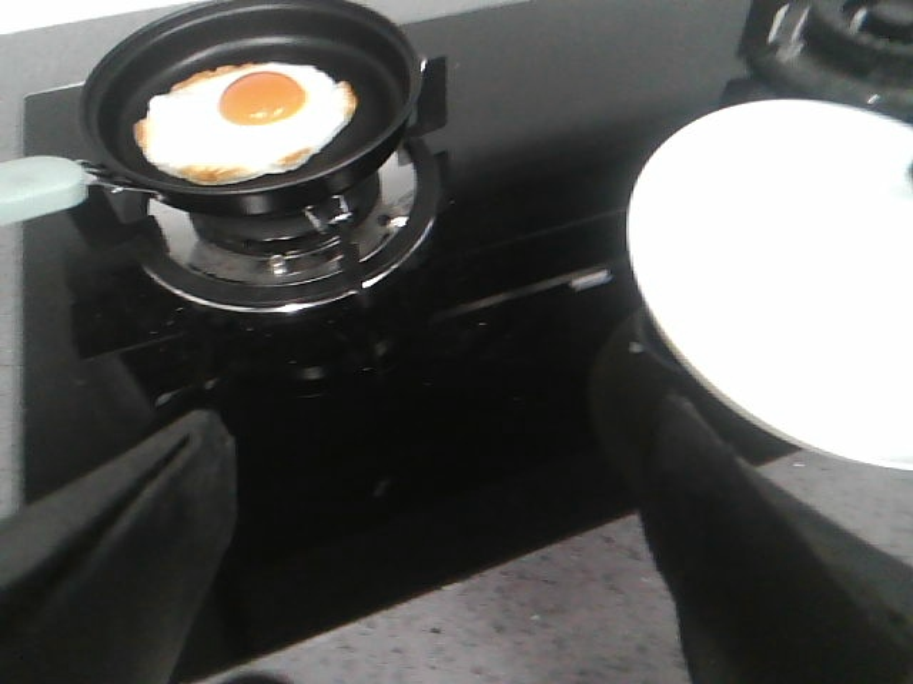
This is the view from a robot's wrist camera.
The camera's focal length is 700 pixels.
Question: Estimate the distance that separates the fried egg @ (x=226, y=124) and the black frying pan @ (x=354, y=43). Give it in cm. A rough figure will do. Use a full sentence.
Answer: distance from the fried egg @ (x=226, y=124) to the black frying pan @ (x=354, y=43) is roughly 9cm

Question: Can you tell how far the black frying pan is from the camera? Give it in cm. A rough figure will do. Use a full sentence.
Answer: The picture puts the black frying pan at a depth of 39cm.

